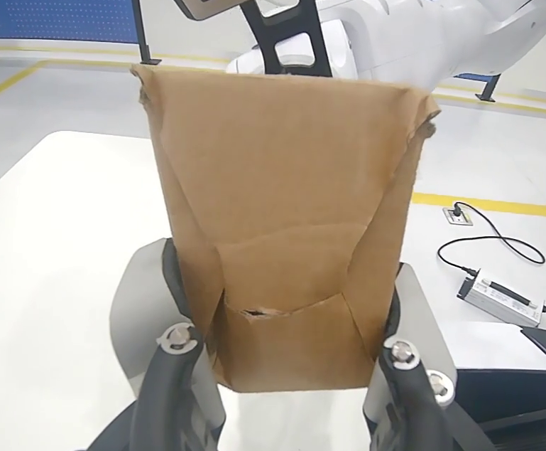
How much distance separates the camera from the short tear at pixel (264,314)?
0.104 meters

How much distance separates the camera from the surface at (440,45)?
0.304 meters

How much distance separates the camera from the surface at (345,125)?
0.085 meters

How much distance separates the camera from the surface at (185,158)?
0.090 meters

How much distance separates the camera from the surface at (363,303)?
0.100 meters

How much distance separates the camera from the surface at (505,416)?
0.586 meters

